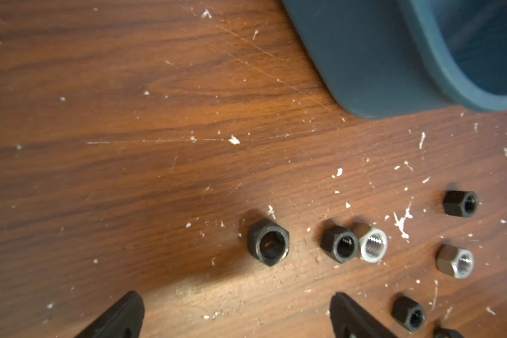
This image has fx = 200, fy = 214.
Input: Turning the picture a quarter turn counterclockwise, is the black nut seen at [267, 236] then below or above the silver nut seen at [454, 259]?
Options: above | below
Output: below
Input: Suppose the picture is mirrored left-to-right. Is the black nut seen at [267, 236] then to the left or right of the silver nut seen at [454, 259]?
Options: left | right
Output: right
